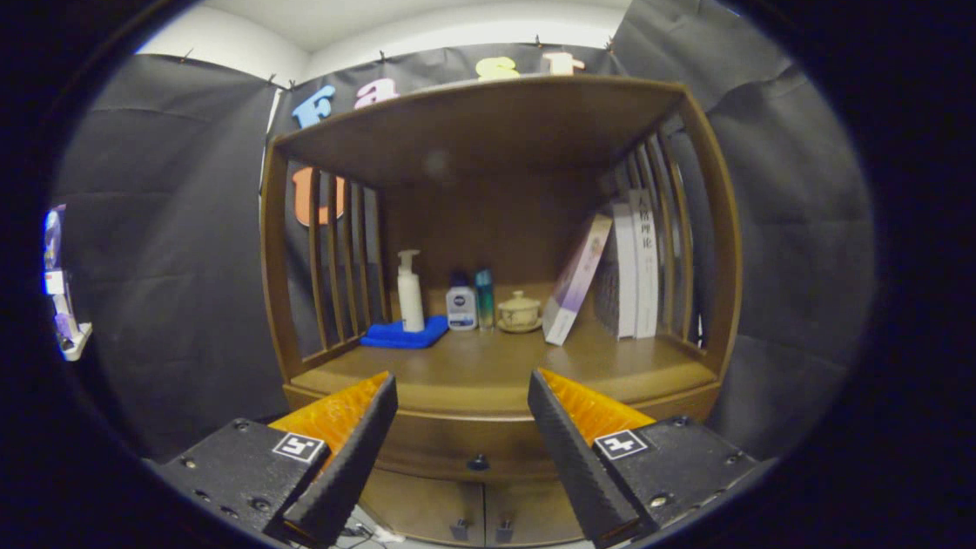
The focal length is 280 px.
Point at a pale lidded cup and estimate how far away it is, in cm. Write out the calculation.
Position in the image: (519, 311)
Endpoints: (495, 311), (541, 311)
Size in the image = 541 − 495 = 46 px
Real size ≈ 8.6 cm
Depth = focal length × real size ÷ size in the image = 280 × 8.6 ÷ 46 = 52.3 cm
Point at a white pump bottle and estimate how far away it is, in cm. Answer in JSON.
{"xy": [410, 291], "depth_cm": 54.2}
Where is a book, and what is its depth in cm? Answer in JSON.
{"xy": [577, 281], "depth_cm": 41.0}
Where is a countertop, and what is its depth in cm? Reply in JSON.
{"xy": [501, 372], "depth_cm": 34.6}
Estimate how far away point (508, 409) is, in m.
0.25
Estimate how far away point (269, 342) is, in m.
0.93
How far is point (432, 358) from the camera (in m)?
0.42
